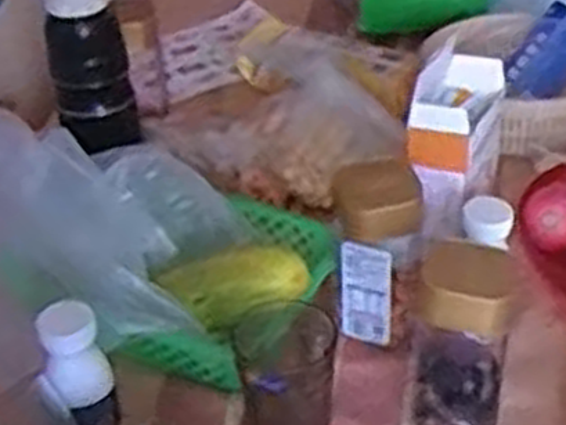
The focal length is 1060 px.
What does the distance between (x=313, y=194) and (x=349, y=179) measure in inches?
8.44

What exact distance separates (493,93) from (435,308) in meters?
0.284

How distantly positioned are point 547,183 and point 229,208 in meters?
0.282

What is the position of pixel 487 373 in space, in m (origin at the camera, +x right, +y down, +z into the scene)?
(0.150, 0.117, 0.760)

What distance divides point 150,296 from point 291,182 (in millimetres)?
266

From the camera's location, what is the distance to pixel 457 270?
69.6 cm

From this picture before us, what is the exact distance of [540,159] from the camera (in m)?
1.031

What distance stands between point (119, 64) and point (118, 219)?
143 mm

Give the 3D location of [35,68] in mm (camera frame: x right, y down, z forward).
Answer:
(-250, -145, 1112)

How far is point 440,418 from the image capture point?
750mm

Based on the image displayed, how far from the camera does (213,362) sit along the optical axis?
2.675ft

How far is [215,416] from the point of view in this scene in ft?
2.649

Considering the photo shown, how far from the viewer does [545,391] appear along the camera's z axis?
0.798 meters

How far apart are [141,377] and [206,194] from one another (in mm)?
164

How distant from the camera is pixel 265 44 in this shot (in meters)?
1.213

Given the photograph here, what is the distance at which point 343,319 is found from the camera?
845 mm

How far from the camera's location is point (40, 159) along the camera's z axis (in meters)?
0.863

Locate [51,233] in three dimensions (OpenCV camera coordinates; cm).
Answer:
(-18.7, 1.8, 88.1)
